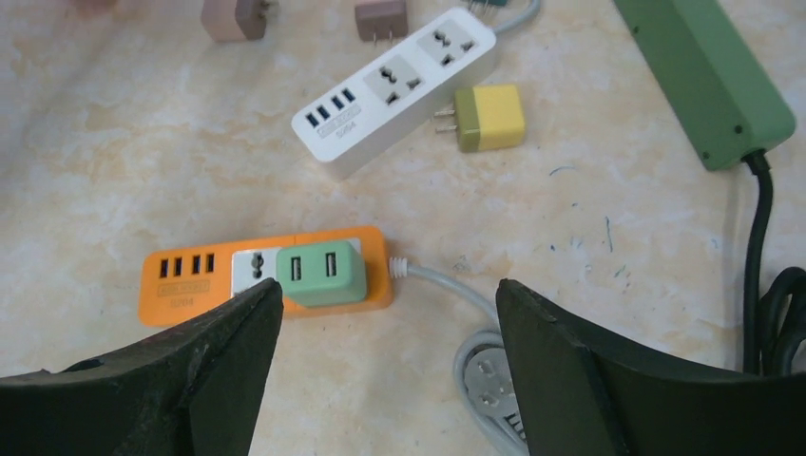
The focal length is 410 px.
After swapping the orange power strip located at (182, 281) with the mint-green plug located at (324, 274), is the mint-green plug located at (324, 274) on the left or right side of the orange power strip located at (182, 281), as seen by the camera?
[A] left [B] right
A
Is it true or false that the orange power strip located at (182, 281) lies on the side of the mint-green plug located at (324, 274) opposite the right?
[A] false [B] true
B
